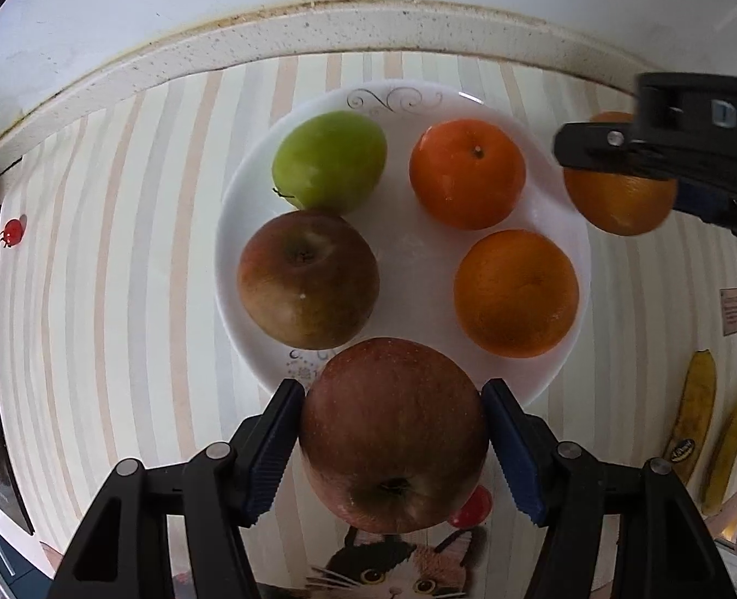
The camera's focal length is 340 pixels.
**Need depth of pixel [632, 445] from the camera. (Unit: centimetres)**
18.2 centimetres.

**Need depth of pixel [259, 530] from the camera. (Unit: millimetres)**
178 millimetres.

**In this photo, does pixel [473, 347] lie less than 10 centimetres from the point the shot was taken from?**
No.

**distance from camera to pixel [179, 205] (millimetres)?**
200 millimetres.

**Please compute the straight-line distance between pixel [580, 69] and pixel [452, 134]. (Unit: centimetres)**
20.6 centimetres.

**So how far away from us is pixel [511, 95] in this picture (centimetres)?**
20.9 centimetres.

